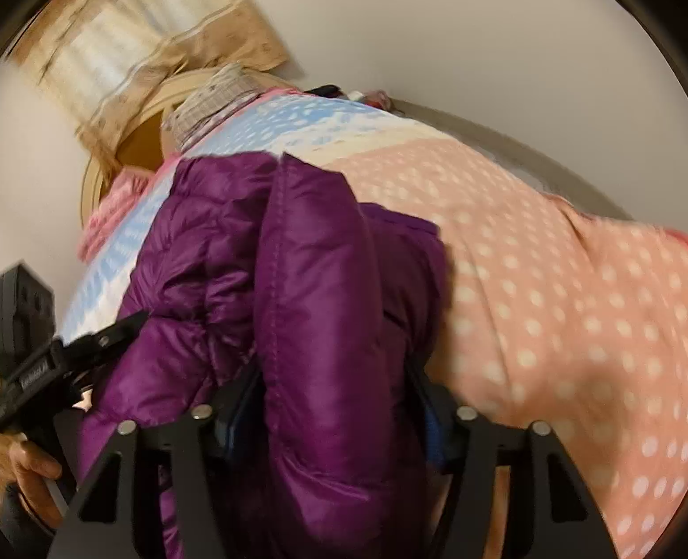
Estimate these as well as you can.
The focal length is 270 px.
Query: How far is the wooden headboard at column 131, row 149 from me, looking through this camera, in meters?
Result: 1.237
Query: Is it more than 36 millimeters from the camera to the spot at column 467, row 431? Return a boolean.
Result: True
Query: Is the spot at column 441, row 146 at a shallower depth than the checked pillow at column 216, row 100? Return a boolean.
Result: True
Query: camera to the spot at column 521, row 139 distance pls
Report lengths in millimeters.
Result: 860
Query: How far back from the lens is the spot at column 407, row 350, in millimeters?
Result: 104
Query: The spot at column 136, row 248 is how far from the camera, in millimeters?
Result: 486
